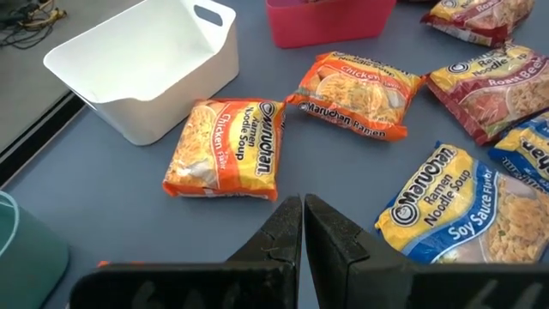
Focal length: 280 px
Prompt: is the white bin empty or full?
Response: it looks empty

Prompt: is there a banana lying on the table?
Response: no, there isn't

Prompt: How far off is the blue soy sauce packet @ (450, 202) from whoever took this picture? Use a full sentence.
Response: The estimated depth of the blue soy sauce packet @ (450, 202) from the camera is 23.2 cm.

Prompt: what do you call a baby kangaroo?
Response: a joey

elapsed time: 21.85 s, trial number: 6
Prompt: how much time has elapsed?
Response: 21.85 s

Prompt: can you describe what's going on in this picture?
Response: a black gripper is reaching over a grey-blue table with several packs of maruchan ramen scattered across it. there are also some plastic bins around the edges, in white, pinkish red and teal. some cables are visible in the top left corner.

